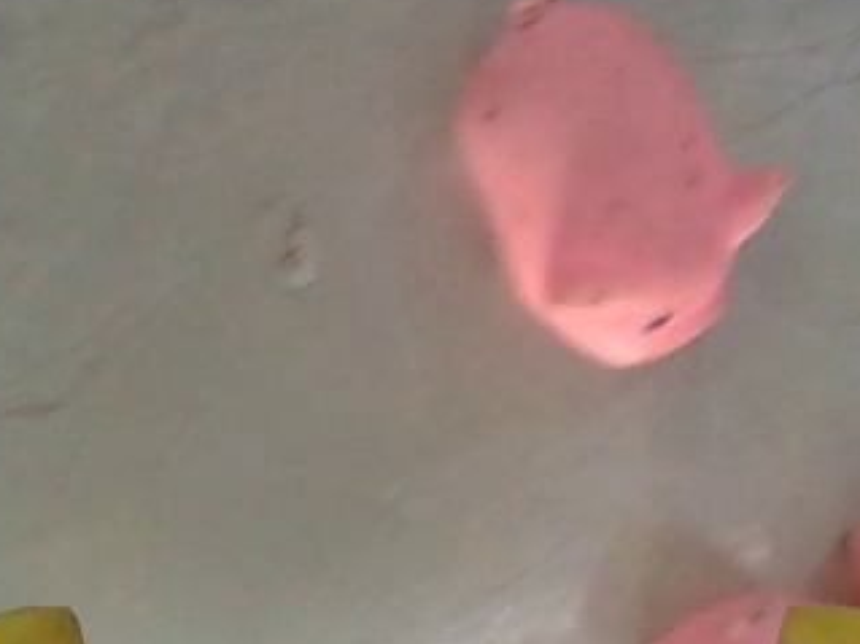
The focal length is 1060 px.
Q1. Is the pink toy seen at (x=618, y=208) narrower than a width of 8.3cm? (yes/no)
A1. yes

Q2. answer left or right: which way must the pink toy move to be horizontally centred in the image?
A2. left

